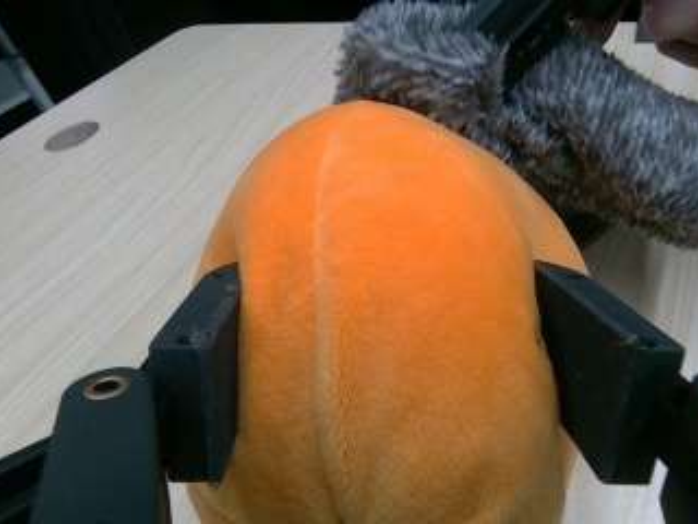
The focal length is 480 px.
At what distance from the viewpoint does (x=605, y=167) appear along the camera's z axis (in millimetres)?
131

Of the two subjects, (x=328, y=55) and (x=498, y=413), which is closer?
(x=498, y=413)

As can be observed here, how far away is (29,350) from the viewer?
24.2 cm

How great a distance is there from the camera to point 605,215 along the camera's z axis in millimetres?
149

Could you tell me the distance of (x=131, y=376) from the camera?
6.5 centimetres

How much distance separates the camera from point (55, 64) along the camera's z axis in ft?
5.504

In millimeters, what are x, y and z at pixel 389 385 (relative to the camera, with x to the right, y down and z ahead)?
(6, 18, 70)

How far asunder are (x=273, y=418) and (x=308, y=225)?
3.1 cm

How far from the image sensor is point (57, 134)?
42.7 cm

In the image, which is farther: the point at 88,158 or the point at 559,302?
the point at 88,158

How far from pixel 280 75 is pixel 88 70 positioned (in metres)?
1.571

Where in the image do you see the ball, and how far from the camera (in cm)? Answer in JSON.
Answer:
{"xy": [382, 317], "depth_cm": 7.3}

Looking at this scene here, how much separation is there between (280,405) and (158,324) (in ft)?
0.611

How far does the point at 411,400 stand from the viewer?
70 millimetres

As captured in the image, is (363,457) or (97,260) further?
(97,260)

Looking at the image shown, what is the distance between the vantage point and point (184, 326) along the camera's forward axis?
0.070 metres

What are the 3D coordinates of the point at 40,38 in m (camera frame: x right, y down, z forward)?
(-1.063, -0.770, 1.618)

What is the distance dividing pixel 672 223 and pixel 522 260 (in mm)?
74
